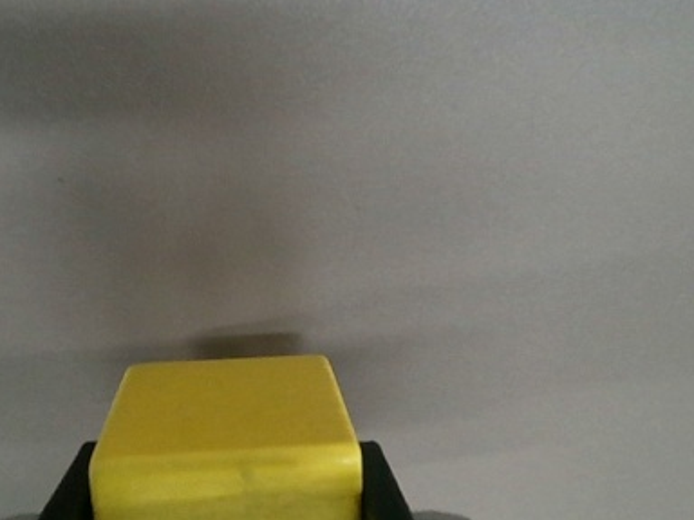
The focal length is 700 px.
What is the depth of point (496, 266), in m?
0.183
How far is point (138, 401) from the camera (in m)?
0.150
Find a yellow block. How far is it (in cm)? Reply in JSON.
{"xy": [225, 468], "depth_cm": 12.8}
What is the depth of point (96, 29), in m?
0.157
